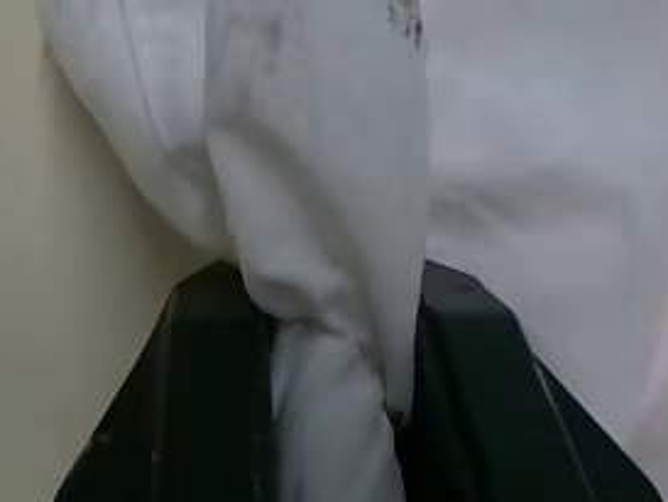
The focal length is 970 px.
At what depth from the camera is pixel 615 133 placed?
106mm

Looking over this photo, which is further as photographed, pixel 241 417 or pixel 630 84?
pixel 630 84

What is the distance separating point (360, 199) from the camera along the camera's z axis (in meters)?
0.068

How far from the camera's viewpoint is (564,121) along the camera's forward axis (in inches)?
4.11

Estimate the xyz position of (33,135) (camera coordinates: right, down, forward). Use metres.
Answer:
(-0.035, -0.013, 0.109)

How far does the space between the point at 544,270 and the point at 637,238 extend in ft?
0.034

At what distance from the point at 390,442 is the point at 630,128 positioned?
0.176 ft

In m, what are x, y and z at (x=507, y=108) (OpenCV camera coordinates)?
(0.018, -0.015, 0.103)

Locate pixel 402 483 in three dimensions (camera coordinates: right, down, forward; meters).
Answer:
(0.005, 0.016, 0.070)

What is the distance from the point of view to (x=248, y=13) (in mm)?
73

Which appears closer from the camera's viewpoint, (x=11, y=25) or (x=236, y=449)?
(x=236, y=449)

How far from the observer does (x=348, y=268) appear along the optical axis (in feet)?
0.222

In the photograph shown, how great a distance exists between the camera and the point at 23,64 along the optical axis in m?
0.110

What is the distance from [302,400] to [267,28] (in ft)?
0.090

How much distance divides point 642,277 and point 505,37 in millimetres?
29

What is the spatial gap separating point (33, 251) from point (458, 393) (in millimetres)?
60

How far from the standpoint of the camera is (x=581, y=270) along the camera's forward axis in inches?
4.08

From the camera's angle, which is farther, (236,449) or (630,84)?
(630,84)

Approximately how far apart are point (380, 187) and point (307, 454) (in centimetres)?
1.9

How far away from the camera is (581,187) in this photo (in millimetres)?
102

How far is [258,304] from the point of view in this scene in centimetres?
6.9
